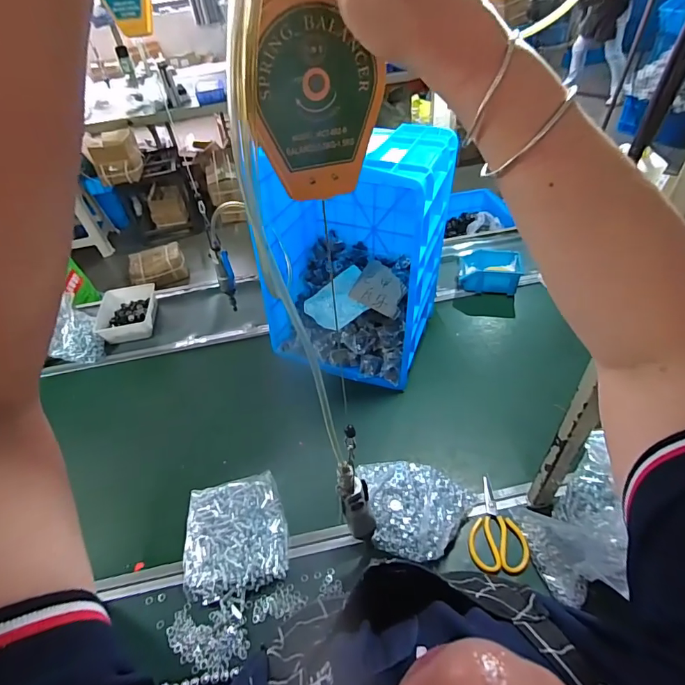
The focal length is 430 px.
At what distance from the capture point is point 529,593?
31.4 cm

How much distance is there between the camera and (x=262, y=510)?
0.883m

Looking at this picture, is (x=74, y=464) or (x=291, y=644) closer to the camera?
(x=291, y=644)

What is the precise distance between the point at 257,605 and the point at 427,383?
61.2cm

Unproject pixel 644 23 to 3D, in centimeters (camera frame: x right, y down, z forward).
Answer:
(32.8, -34.6, 46.2)

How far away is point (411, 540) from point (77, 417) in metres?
0.921

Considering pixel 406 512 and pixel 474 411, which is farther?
pixel 474 411

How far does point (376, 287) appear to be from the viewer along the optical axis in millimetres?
1091

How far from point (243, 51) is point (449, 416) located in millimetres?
942

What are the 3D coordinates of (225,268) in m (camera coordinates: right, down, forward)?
(-0.293, -0.187, 1.074)

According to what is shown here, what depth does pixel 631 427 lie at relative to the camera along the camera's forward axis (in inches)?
10.25

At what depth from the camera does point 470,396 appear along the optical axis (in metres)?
1.050

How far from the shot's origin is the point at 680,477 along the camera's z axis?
213 millimetres

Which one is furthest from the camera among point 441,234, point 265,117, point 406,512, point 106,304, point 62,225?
point 106,304

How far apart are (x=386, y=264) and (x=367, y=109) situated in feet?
2.724

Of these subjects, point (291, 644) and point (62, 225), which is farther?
point (291, 644)

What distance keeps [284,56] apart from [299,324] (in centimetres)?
87.1

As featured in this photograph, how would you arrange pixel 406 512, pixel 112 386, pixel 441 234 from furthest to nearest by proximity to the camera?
pixel 112 386 → pixel 441 234 → pixel 406 512

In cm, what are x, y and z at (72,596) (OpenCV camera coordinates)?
(-9.6, 9.1, 15.2)

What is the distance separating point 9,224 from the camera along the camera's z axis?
0.472ft

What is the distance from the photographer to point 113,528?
1.104 metres

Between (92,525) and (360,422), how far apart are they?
2.385 ft

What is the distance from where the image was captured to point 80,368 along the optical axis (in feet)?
3.985
